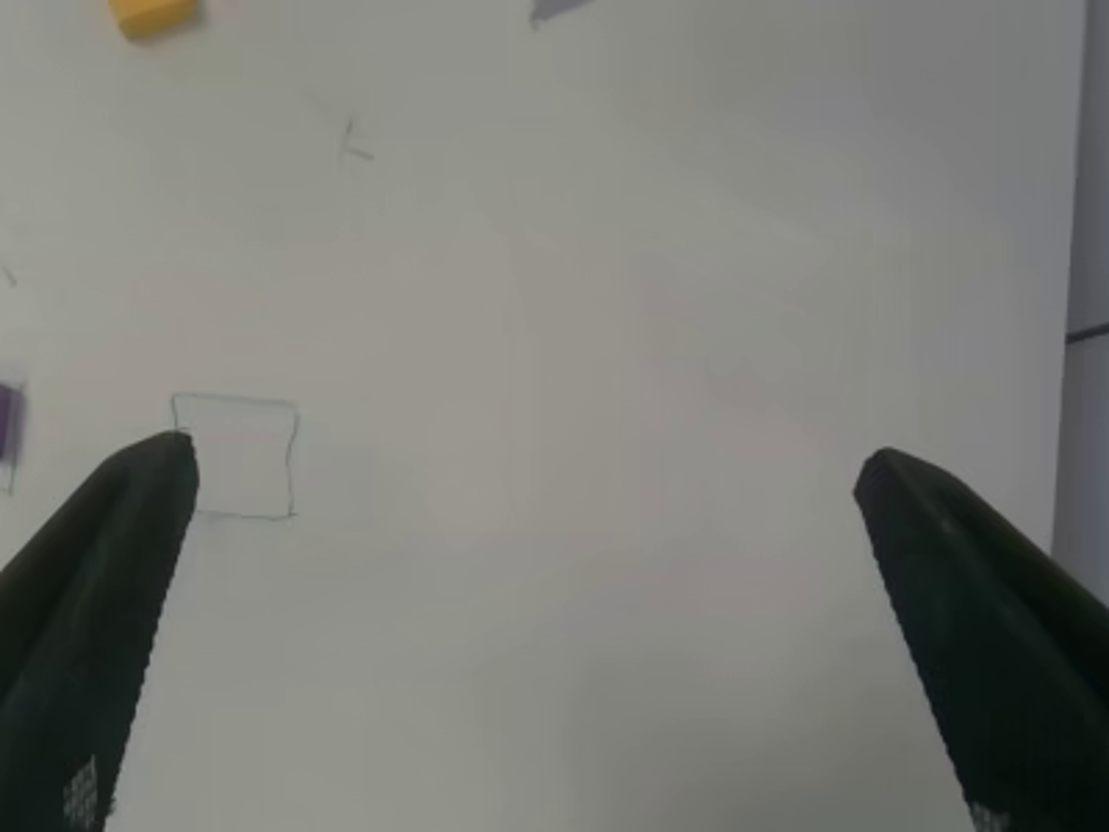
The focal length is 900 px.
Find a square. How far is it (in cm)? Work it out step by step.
Position in the image: (245, 428)
Edges: (232, 513), (236, 396)
Size in pixels = sqrt((236 - 232)**2 + (513 - 396)**2) = 117 px
Physical size ~ 4.7 cm
Distance = focal length * physical size / size in pixels = 900 * 4.7 / 117 = 36.2 cm
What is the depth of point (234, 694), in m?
0.364
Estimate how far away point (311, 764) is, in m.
0.367
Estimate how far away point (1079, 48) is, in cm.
39.9
